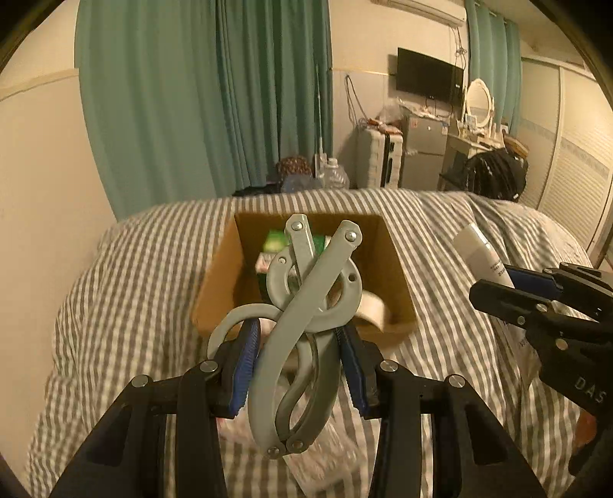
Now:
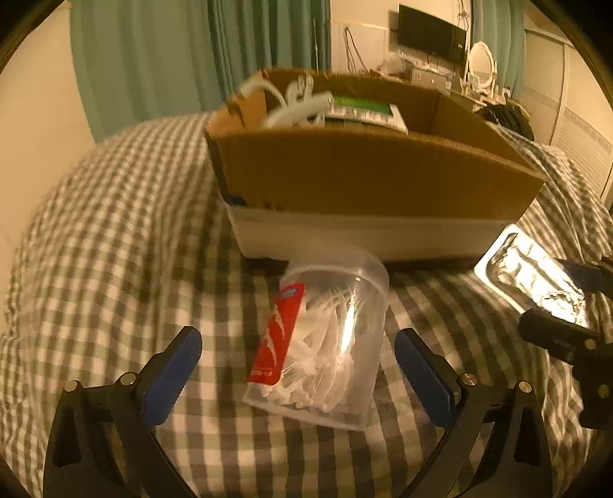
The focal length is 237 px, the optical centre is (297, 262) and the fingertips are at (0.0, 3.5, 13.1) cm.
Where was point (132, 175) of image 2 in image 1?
[150, 276]
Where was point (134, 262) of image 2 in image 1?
[157, 349]
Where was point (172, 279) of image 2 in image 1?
[183, 366]
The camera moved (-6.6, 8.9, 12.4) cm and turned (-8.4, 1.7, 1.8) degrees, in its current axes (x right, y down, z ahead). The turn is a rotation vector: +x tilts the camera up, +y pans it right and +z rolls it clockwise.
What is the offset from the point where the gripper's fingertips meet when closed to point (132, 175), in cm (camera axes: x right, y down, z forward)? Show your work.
In image 1: (150, 276)
Lens distortion: too large to triangulate
Depth by eye ≈ 22.5 cm
Right of the camera ≈ -20.3 cm
Down from the camera ≈ -10.7 cm
From the fingertips = (right, down, depth) - fingertips = (-20.3, -10.7, 22.5) - (0.0, 3.5, 13.1) = (-20.3, -14.2, 9.4) cm
Would closing now pinch that exact spot? no
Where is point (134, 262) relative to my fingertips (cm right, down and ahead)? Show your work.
In image 1: (157, 349)
Lens distortion: too large to triangulate
Depth by eye ≈ 16.7 cm
Right of the camera ≈ -13.9 cm
Down from the camera ≈ 0.0 cm
From the fingertips = (right, down, depth) - fingertips = (-13.9, 0.0, 16.7) - (0.0, 3.5, 13.1) = (-13.9, -3.5, 3.6) cm
Would closing now pinch that exact spot? no
